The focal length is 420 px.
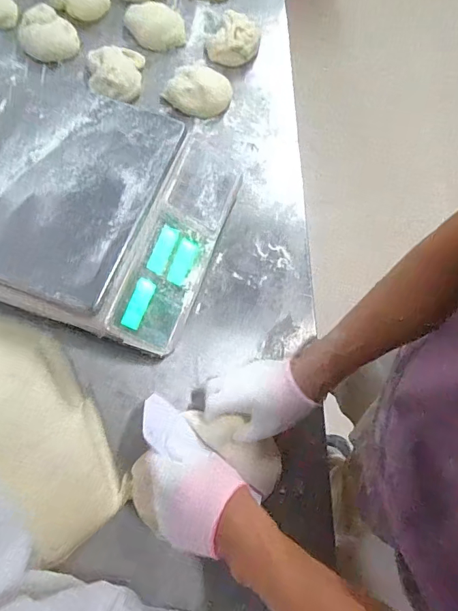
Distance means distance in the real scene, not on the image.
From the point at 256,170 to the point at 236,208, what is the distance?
84mm

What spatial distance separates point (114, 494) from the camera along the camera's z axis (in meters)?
0.556

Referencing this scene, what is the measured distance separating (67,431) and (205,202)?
37.6 centimetres

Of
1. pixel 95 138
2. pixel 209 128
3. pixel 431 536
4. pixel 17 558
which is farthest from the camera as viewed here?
pixel 209 128

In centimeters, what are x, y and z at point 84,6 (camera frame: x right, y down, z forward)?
(-29.0, -59.9, 83.7)

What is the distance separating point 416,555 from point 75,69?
887 mm

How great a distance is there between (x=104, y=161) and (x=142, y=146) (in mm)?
57

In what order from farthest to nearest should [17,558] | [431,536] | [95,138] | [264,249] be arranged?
1. [264,249]
2. [95,138]
3. [17,558]
4. [431,536]

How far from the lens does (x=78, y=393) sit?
0.605 m

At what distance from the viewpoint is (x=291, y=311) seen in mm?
647

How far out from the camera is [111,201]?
1.857 ft

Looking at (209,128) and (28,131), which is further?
(209,128)

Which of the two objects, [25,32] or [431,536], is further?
[25,32]

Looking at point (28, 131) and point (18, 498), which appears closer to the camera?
point (18, 498)

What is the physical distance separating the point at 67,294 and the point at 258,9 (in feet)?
2.473

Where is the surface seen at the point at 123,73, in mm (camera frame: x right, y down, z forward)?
(-187, -411, 741)

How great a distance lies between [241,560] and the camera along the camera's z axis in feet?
1.238

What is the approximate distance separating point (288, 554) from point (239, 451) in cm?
17.8

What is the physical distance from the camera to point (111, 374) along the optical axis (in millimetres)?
632

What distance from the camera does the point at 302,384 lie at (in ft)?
1.642

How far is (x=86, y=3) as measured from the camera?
83.7cm

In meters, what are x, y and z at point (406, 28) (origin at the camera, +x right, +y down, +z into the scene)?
(0.323, -0.503, 0.750)

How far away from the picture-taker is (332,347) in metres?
0.486
